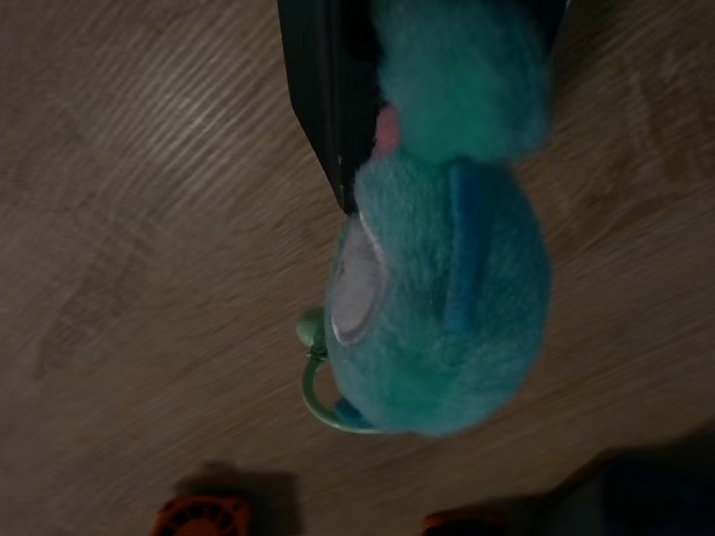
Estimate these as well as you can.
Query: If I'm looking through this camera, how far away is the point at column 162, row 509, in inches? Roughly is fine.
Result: 12 inches
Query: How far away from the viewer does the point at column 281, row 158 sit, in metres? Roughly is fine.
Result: 0.16 metres
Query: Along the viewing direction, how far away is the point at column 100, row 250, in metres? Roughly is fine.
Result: 0.19 metres
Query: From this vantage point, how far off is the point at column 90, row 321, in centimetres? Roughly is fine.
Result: 22 centimetres
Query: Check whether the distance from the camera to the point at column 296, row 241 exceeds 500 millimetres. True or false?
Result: false
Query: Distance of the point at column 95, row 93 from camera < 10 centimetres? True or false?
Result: false
